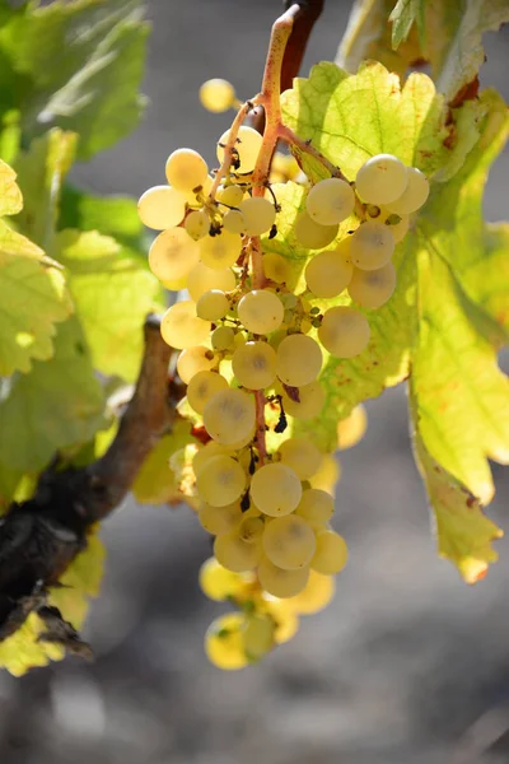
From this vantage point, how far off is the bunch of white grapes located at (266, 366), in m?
Approximately 0.42m.
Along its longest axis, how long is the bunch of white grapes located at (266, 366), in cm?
It's 17cm long.
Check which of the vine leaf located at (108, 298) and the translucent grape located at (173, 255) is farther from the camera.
The vine leaf is deeper.
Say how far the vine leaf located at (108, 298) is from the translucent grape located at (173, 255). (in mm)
roughly 169mm
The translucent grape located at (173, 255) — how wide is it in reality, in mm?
About 16mm across.
